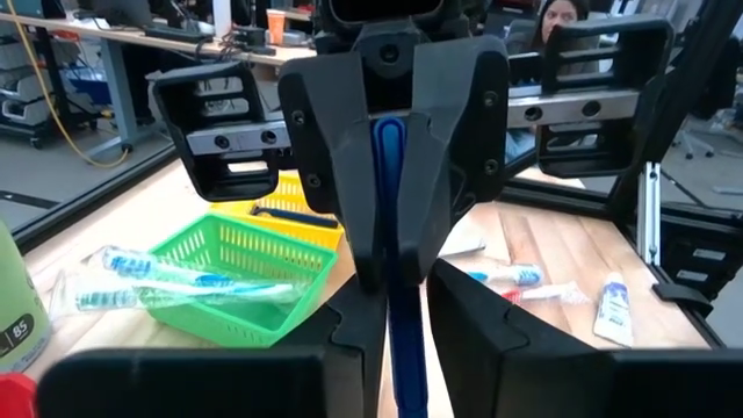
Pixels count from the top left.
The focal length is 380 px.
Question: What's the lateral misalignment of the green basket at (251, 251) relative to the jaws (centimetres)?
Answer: 13.9 cm to the left

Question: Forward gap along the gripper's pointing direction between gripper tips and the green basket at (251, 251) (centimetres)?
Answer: 25.6 cm

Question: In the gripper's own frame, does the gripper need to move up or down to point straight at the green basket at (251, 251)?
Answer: down

